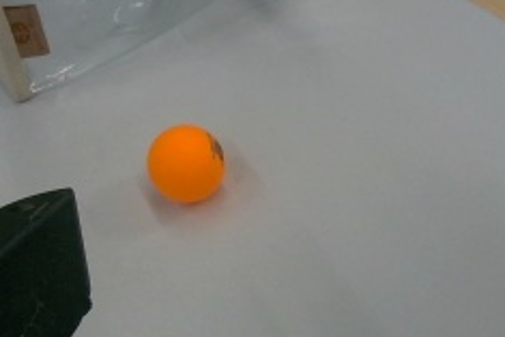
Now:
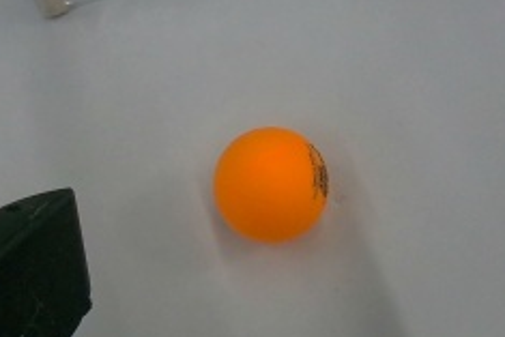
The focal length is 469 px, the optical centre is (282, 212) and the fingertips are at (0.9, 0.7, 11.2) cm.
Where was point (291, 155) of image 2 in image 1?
[194, 136]
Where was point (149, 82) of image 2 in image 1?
[96, 130]
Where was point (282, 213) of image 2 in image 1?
[194, 172]
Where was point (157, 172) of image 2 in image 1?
[107, 181]
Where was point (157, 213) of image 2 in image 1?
[110, 205]
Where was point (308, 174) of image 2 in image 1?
[207, 144]
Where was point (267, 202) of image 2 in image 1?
[183, 165]
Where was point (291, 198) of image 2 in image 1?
[199, 164]
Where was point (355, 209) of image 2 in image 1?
[250, 183]
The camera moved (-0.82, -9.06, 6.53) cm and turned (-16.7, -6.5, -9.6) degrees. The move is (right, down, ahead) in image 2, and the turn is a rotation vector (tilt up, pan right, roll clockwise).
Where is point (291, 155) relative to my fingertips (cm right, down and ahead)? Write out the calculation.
Same point in image 1: (194, 136)
Lens distortion: small
Without the rotation = (194, 136) rotated by (16.7, 6.5, 9.6) degrees = (269, -24)
Parallax in y = -24 - 155 = -179 px
Pixels from centre = -24 - 212 = -236 px
Depth = (focal length * move down - pixels from centre * move ahead) / parallax = (469 * (-9.06) - (-236) * 6.53) / (-179) = (-4249.14 - (-1541.08)) / (-179) = -2708.06 / (-179) = 15.1 cm
Right of the camera = (x - centre x) * depth / focal length = (291 - 282) * 15.1 / 469 = 0.3 cm
Down from the camera = (y - centre y) * depth / focal length = (155 - 212) * 15.1 / 469 = -1.8 cm
From the fingertips = (right, down, depth) - fingertips = (0.3, -1.8, 15.1) - (0.9, 0.7, 11.2) = (-0.6, -2.5, 3.9) cm
Between the fingers? no
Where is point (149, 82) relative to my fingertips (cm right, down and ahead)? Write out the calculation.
Same point in image 1: (96, 130)
Lens distortion: small
Without the rotation = (96, 130) rotated by (16.7, 6.5, 9.6) degrees = (168, -45)
Parallax in y = -45 - 82 = -127 px
Pixels from centre = -45 - 212 = -257 px
Depth = (focal length * move down - pixels from centre * move ahead) / parallax = (469 * (-9.06) - (-257) * 6.53) / (-127) = (-4249.14 - (-1678.21)) / (-127) = -2570.93 / (-127) = 20.2 cm
Right of the camera = (x - centre x) * depth / focal length = (149 - 282) * 20.2 / 469 = -5.7 cm
Down from the camera = (y - centre y) * depth / focal length = (82 - 212) * 20.2 / 469 = -5.6 cm
From the fingertips = (right, down, depth) - fingertips = (-5.7, -5.6, 20.2) - (0.9, 0.7, 11.2) = (-6.6, -6.3, 9.0) cm
Between the fingers? no
